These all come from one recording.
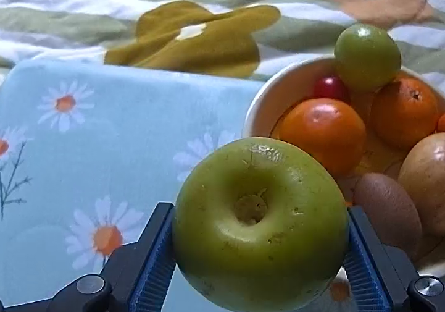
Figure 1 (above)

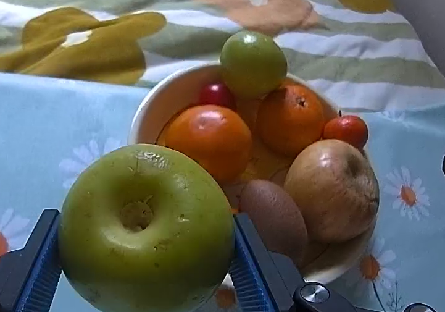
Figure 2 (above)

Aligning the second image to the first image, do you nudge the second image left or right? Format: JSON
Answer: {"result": "right"}
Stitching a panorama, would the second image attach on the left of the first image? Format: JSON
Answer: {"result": "no"}
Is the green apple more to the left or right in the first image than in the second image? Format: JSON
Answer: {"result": "right"}
